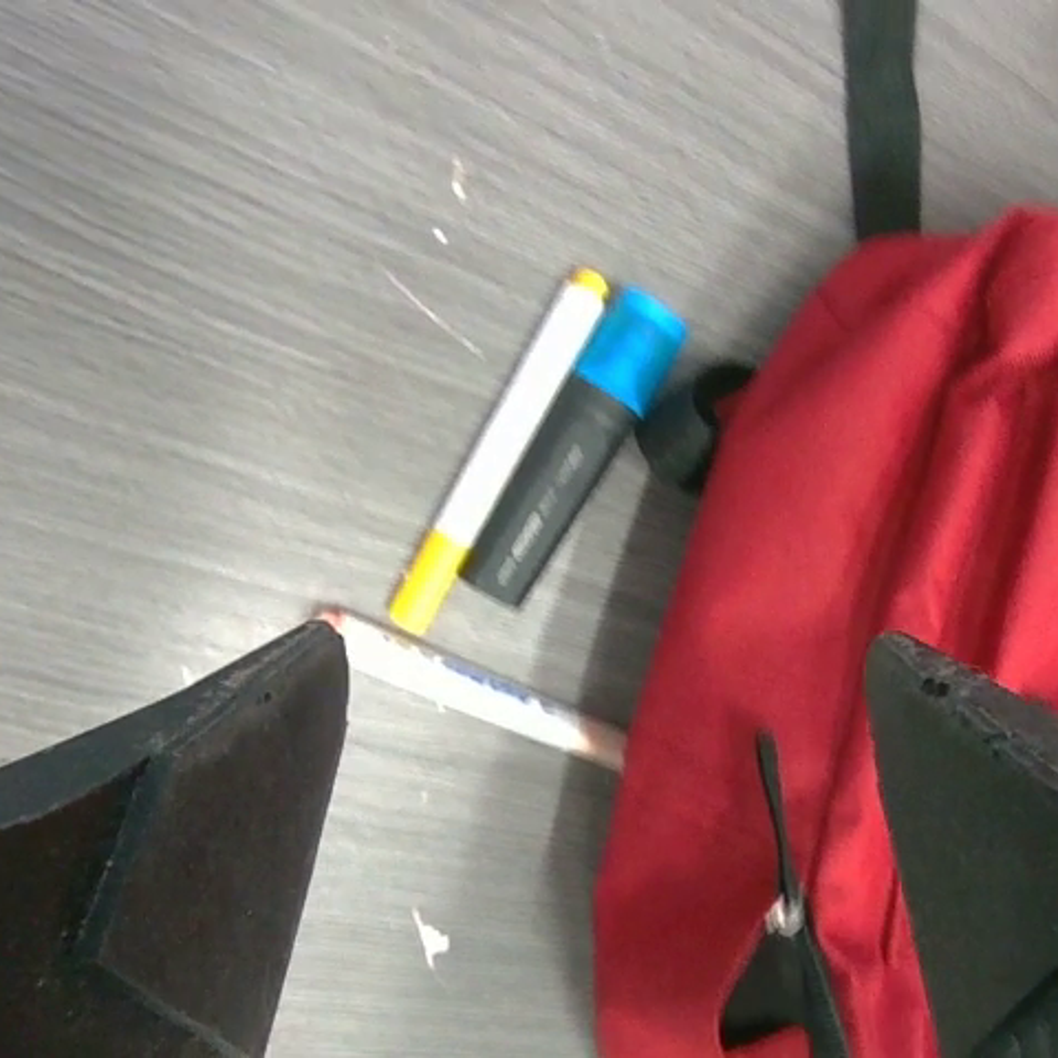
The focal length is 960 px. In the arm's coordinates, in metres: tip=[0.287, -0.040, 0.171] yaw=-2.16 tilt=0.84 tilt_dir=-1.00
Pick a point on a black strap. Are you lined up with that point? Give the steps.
Black strap: at (882, 87)
Where the gripper would land if it went straight down: (402, 537)
Gap right in the image: about 0.166 m
Gap up in the image: about 0.151 m
Image right, in the arm's axes = (cos(yaw), sin(yaw)) = (cos(-2.16), sin(-2.16)) = (-0.556, -0.831)
Image up, in the arm's axes = (-sin(yaw), cos(yaw)) = (0.831, -0.556)
Move = gap right * image right + gap up * image up = 0.166 * (-0.556, -0.831) + 0.151 * (0.831, -0.556) = (0.033, -0.222) m
Target = tip + move = (0.287, -0.040) + (0.033, -0.222) = (0.320, -0.262) m
Length of the move = sqrt(0.033^2 + (-0.222)^2) = 0.224 m
Lined up (within 0.02 m)? 0.224 >= 0.02, so no
